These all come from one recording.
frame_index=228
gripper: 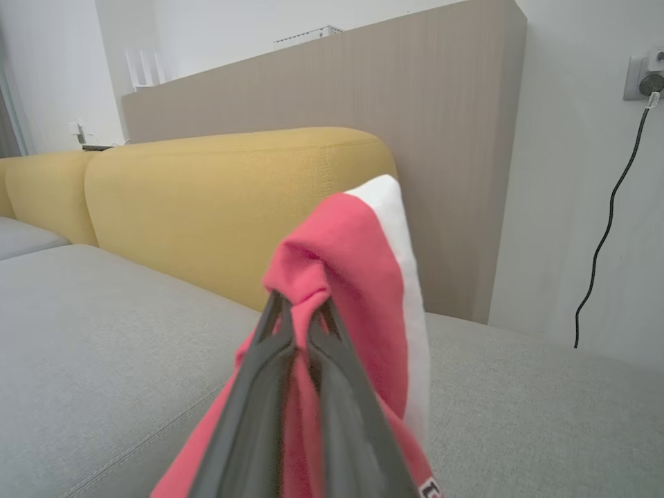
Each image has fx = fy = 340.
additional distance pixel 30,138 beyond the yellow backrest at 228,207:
58 inches
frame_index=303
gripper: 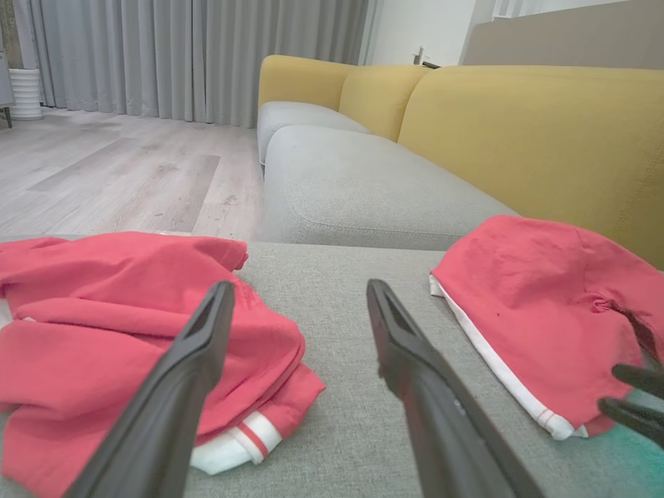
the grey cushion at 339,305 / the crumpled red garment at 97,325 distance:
7 inches
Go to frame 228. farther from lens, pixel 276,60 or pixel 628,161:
pixel 276,60
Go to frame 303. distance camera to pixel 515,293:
13 inches
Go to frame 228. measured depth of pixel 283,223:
26 inches
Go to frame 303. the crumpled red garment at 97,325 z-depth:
7 inches
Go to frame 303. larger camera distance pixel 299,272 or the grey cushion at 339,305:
pixel 299,272
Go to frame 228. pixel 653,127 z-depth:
30 inches
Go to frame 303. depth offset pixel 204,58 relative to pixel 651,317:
109 inches
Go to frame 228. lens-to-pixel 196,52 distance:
57 inches
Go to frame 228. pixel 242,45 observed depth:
51 inches
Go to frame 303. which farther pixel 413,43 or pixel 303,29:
pixel 303,29
